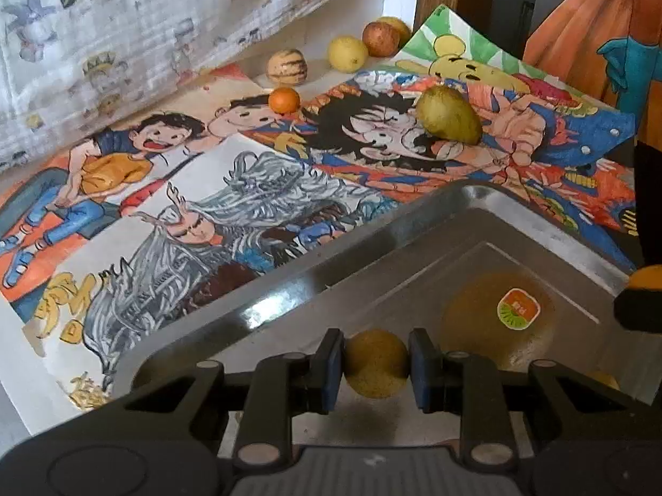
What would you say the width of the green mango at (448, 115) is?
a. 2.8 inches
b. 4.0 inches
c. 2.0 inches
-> a.
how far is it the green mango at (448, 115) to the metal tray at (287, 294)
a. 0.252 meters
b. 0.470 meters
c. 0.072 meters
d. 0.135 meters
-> a.
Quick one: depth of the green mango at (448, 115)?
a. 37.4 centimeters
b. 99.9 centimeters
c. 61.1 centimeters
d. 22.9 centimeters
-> a.
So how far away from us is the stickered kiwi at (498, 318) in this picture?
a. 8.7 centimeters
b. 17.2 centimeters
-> b.
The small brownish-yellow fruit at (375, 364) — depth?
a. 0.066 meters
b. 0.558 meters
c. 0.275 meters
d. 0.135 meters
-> d.
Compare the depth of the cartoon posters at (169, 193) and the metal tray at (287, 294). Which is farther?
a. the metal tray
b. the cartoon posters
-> b.
